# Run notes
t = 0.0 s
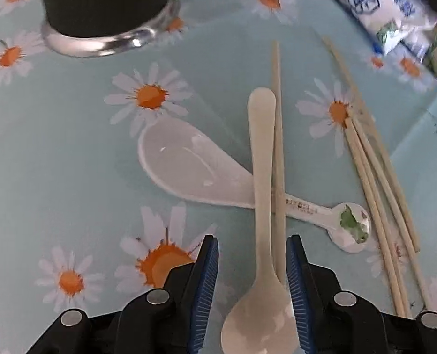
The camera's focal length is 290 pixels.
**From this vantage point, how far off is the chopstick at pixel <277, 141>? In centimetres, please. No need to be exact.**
17

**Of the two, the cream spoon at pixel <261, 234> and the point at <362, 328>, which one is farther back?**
cream spoon at pixel <261, 234>

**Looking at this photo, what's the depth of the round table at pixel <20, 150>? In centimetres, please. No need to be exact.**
15

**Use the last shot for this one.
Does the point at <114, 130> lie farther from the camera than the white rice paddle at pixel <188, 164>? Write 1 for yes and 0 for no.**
1

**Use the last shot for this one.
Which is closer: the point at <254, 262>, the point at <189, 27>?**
point at <254, 262>

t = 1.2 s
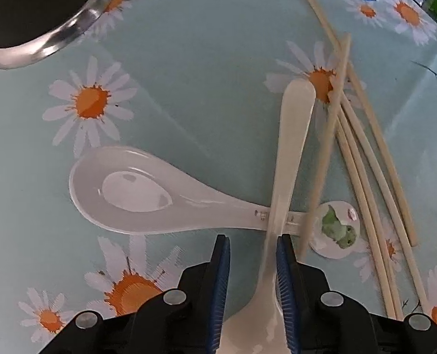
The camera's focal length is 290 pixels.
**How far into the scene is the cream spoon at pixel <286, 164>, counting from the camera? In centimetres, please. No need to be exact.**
14

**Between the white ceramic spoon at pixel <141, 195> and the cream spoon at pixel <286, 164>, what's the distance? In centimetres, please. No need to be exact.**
7

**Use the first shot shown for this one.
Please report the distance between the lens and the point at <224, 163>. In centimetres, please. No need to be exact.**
15

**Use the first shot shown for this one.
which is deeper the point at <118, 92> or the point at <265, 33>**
point at <265, 33>

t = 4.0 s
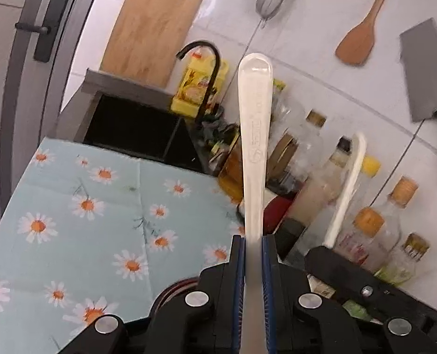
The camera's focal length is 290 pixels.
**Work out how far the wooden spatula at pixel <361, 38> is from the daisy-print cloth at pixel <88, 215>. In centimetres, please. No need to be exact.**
61

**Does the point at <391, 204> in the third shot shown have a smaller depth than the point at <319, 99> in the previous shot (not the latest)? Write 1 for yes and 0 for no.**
0

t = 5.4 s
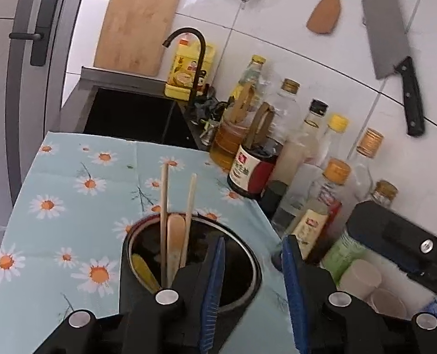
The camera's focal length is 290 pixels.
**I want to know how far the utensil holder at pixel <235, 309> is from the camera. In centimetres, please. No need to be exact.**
18

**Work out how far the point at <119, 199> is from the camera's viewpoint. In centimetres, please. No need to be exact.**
49

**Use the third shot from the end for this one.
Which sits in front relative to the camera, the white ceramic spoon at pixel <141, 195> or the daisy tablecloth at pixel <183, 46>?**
white ceramic spoon

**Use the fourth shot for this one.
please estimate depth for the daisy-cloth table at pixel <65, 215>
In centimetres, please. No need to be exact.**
41

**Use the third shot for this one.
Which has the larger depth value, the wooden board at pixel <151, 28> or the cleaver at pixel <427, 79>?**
wooden board

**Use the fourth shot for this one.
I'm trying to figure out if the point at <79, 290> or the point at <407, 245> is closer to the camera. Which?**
point at <407, 245>

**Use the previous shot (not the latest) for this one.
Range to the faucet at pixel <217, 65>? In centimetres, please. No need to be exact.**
89

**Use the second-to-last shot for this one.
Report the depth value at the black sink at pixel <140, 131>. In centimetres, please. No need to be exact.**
101

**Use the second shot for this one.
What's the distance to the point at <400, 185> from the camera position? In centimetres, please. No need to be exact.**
15

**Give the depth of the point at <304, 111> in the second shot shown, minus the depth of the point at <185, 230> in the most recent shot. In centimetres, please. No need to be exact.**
-10

